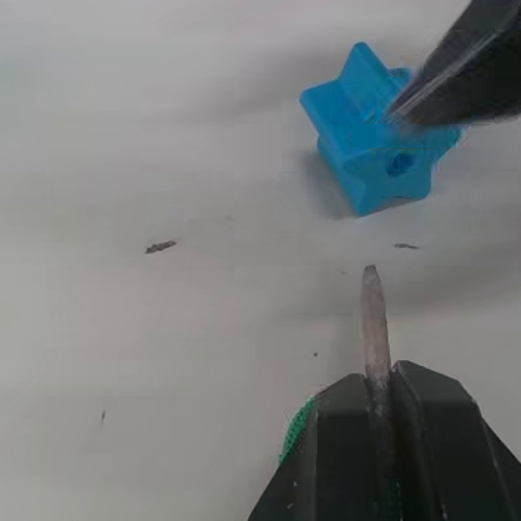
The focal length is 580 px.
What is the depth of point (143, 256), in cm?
14.1
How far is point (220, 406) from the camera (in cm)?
11.9
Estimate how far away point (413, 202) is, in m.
0.155
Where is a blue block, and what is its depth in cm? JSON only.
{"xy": [383, 163], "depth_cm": 14.1}
